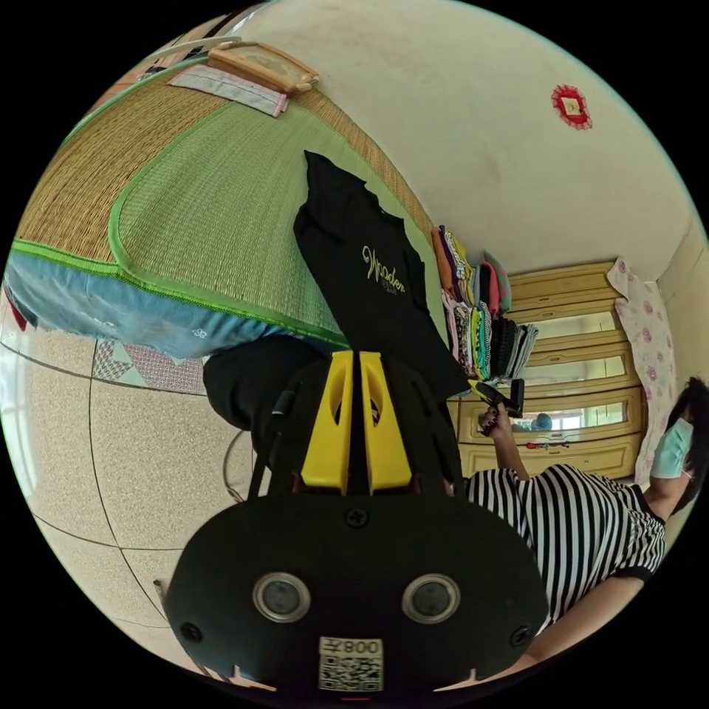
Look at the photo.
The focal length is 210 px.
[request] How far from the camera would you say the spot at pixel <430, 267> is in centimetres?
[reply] Approximately 106.7 cm
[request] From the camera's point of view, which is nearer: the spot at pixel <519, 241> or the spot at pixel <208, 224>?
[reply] The spot at pixel <208, 224>
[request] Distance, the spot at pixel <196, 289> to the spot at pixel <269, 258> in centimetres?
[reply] Approximately 13.9 cm
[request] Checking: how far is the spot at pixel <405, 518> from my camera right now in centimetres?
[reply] Approximately 4.6 cm
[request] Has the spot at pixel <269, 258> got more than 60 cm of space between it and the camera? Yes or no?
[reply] No
